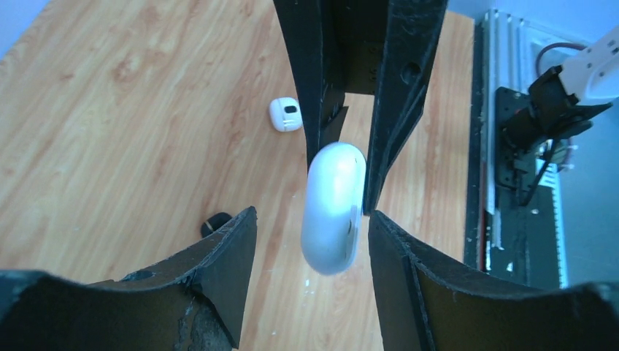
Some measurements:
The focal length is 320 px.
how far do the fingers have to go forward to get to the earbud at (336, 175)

13 millimeters

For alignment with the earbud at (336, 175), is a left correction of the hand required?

no

